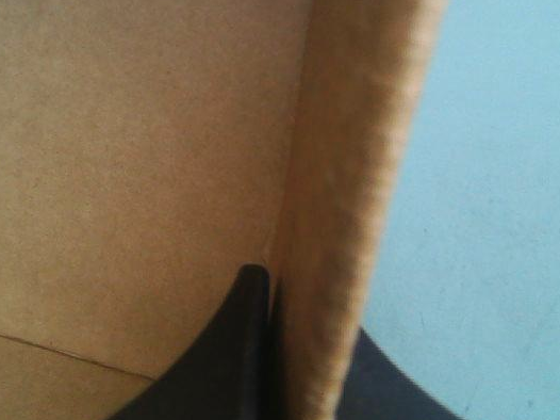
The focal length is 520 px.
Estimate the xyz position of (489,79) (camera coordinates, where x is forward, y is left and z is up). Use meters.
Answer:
(0.348, -0.139, 0.087)

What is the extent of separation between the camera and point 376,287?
325 mm

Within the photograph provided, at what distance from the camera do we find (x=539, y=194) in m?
0.34

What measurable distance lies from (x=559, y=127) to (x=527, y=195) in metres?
0.05

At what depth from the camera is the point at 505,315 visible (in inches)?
12.78

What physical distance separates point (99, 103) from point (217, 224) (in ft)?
0.17

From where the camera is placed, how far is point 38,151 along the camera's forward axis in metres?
0.16

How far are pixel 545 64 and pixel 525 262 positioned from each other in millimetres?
134

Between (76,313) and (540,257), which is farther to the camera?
(540,257)

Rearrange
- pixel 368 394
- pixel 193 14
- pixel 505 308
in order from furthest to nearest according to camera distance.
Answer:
pixel 505 308 → pixel 193 14 → pixel 368 394

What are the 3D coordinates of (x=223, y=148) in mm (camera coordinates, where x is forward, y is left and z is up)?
(159, 17, 19)

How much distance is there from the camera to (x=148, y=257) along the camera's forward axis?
0.17 meters

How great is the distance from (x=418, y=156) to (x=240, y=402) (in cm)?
29.0

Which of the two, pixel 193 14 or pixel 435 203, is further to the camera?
pixel 435 203

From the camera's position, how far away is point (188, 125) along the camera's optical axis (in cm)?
15.7

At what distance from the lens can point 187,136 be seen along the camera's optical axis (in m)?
0.16

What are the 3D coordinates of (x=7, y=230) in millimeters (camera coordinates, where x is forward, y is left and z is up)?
(167, 85, -6)

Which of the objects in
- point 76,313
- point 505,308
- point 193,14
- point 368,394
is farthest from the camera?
point 505,308

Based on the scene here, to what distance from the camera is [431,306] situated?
32.5 cm

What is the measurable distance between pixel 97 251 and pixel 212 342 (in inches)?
3.71

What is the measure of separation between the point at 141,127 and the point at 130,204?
0.080 ft

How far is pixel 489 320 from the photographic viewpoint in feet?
1.06

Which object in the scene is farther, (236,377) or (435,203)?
(435,203)
